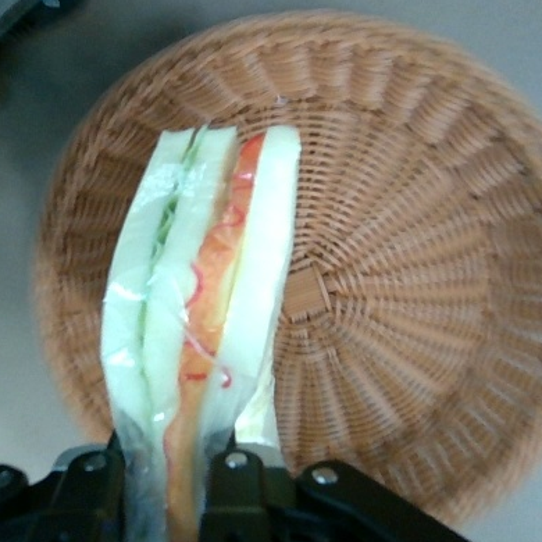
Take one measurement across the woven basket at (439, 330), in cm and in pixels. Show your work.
Real size ≈ 24.7 cm
Edge pixels: (283, 442), (381, 21)
Size in pixels = √((381 - 283)² + (442 - 21)²) = 432 px
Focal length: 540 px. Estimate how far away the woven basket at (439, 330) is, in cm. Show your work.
Distance from the camera = focal length × real size / size in pixels = 540 × 24.7 / 432 = 30.9 cm
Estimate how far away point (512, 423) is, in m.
0.283
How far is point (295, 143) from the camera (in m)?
0.170
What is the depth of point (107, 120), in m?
0.276
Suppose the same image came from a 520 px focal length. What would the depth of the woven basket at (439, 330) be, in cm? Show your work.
Distance from the camera = focal length × real size / size in pixels = 520 × 24.7 / 432 = 29.7 cm
